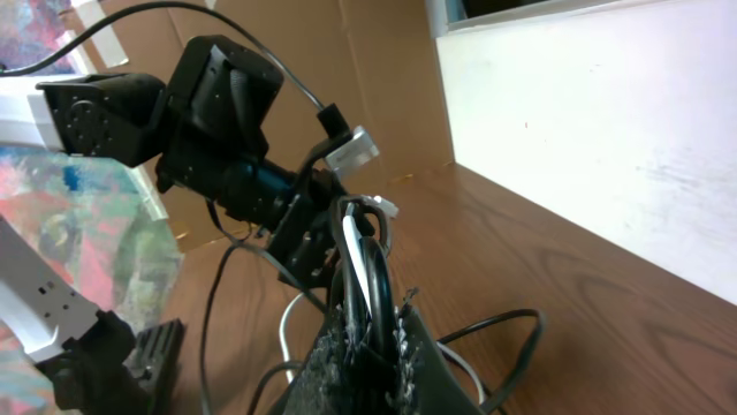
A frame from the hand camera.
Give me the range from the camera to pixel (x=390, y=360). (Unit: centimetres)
about 7.3cm
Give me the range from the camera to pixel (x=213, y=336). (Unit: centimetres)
about 64.0cm
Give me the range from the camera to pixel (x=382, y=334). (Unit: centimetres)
about 8.0cm
